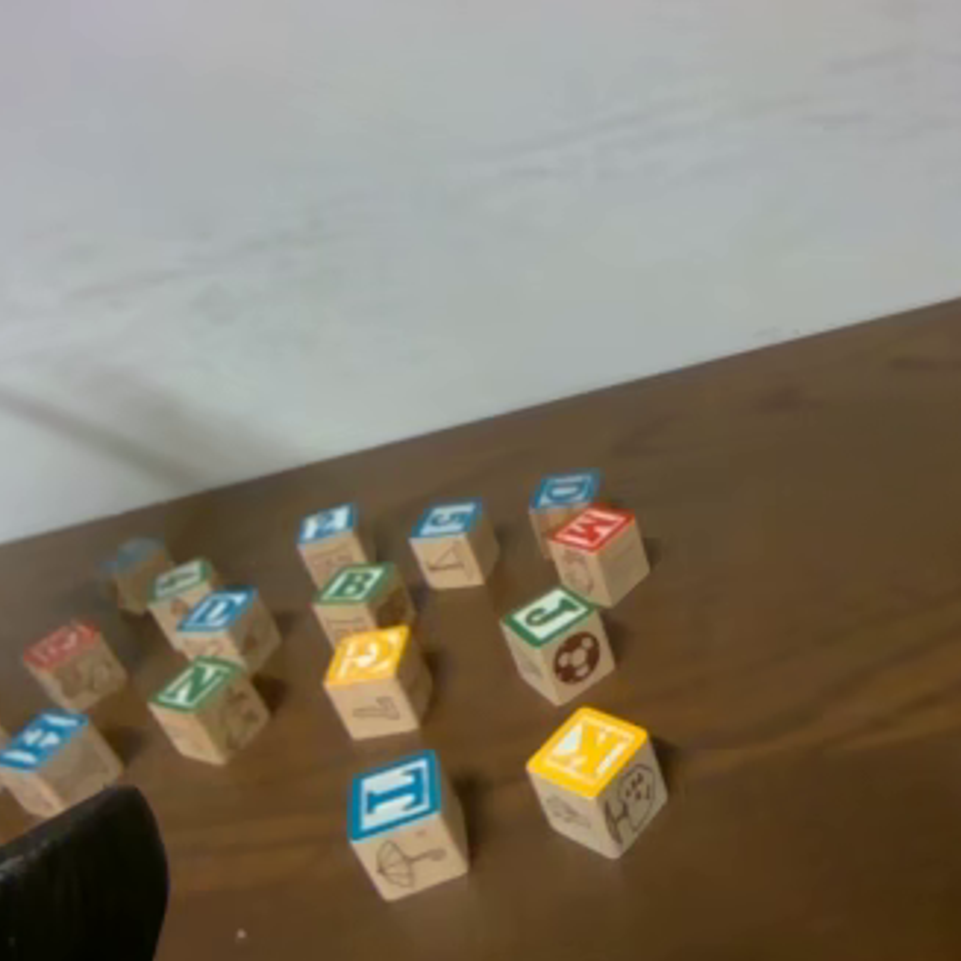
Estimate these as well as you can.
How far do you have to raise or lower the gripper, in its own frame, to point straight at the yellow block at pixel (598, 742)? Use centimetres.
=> down by 11.8 centimetres
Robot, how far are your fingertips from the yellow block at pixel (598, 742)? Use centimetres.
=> 21.2 centimetres
